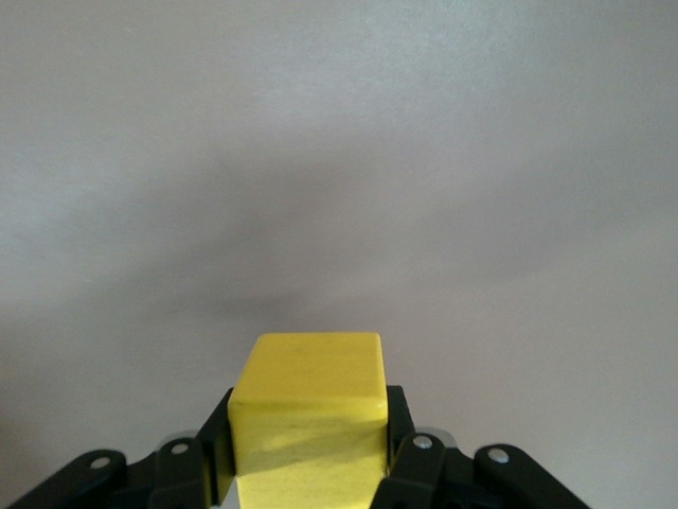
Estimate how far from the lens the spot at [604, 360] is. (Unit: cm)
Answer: 31.7
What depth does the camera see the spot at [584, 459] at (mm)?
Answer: 350
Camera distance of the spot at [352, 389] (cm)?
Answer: 13.0
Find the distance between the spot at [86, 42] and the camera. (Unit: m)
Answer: 0.239
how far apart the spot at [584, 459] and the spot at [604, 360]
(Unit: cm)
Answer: 10.0
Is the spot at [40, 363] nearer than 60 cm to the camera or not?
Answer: yes
